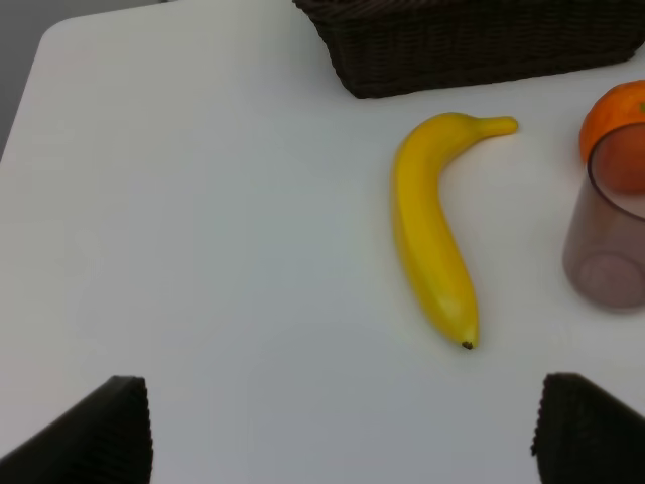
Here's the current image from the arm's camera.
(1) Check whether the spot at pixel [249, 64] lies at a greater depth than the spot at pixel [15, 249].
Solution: Yes
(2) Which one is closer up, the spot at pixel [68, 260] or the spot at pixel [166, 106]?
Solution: It's the spot at pixel [68, 260].
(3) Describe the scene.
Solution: A yellow banana lies on a white tabletop, with a dark woven basket behind it. To the right are a see-through pinkish cup and a round orange fruit partly hidden behind it. Two dark gripper fingers show at the bottom corners.
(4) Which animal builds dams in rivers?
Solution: The beaver.
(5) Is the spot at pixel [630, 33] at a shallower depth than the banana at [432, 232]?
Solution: No
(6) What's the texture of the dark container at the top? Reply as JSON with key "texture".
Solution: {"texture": "woven"}
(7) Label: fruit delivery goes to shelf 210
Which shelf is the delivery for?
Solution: The delivery is for shelf 210.
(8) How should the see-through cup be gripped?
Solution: Gently, around its sides, keeping it upright.
